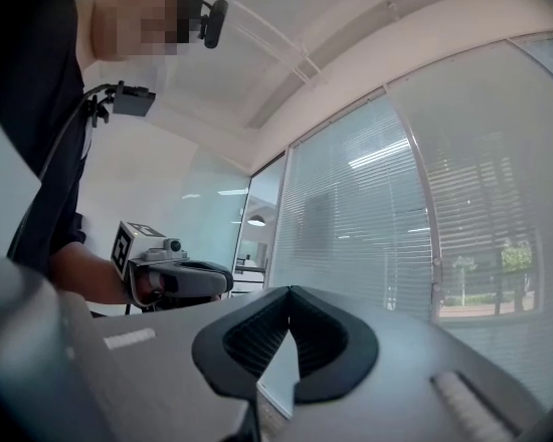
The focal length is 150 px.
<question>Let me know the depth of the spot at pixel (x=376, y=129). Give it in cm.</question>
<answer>66.3 cm</answer>
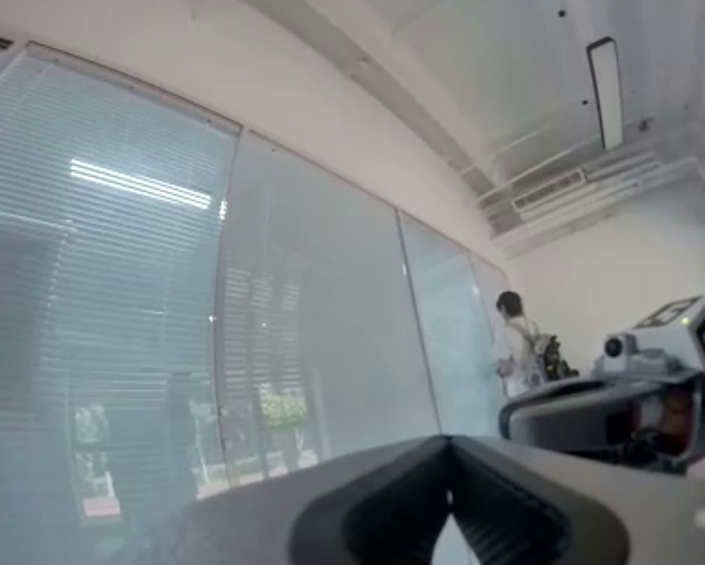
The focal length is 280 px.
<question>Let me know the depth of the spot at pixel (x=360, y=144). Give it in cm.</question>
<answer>179.1 cm</answer>
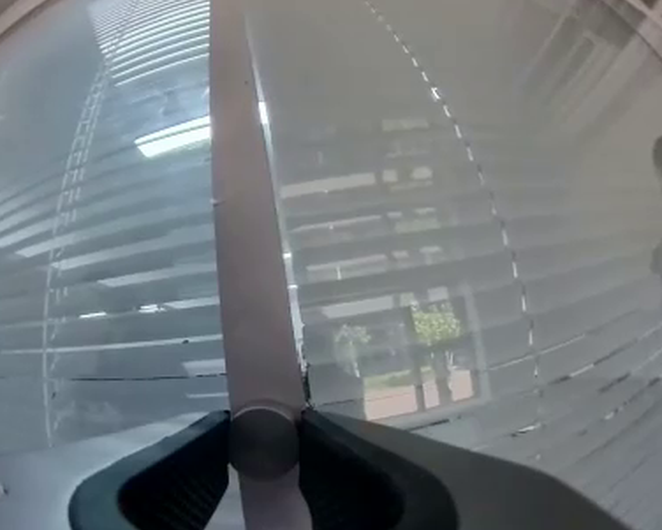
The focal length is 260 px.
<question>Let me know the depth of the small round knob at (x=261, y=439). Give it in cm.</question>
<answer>8.9 cm</answer>
